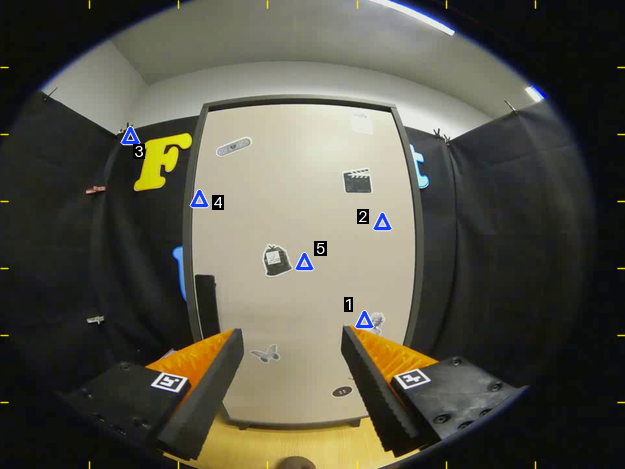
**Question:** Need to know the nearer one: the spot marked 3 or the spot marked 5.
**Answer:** spot marked 5

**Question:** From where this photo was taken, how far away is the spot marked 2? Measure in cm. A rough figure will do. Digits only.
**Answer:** 30

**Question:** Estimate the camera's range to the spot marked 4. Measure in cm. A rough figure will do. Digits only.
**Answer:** 29

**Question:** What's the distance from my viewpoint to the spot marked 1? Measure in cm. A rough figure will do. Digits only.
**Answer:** 29

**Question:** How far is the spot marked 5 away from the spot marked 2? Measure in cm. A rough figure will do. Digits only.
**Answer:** 13

